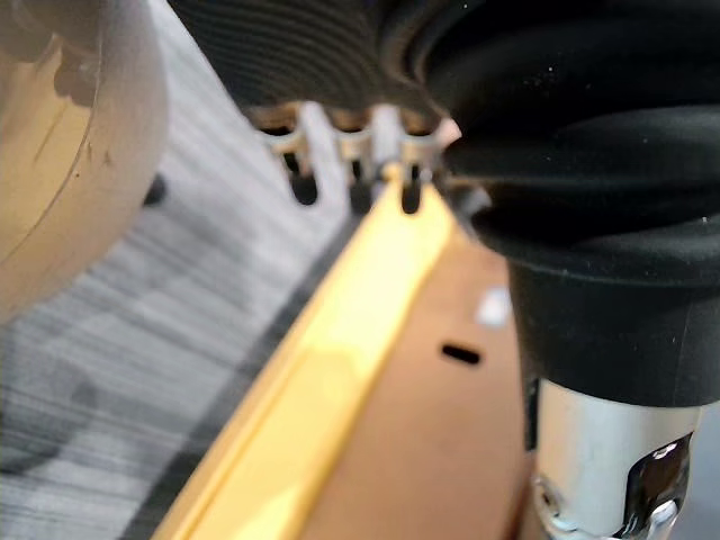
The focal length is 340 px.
Prompt: Pick the nearer of the spot at (108, 162) and the spot at (126, 210).
Response: The spot at (108, 162)

Prompt: Say whether the spot at (152, 335) is located less than 35 centimetres from the camera that shot this. (yes/no)
Response: No

Prompt: If you measured from the camera, would the spot at (313, 334) or the spot at (21, 203) be closer?
Response: The spot at (21, 203)

Prompt: does the spot at (566, 420) sit closer to the lens than the spot at (405, 367) does
(yes/no)
Response: Yes

Prompt: Tell me the distance between the spot at (126, 210) and the spot at (313, 334). I need it in centimetres. A rough figure will do. Write numbers in words.
Response: Thirty-five centimetres

